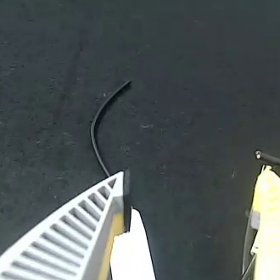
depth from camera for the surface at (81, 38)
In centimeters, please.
32.1
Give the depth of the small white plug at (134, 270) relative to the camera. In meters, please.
0.193
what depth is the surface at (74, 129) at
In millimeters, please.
270
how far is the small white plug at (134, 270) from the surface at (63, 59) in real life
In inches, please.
7.1
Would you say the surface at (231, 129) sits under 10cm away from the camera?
No
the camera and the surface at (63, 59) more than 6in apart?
Yes
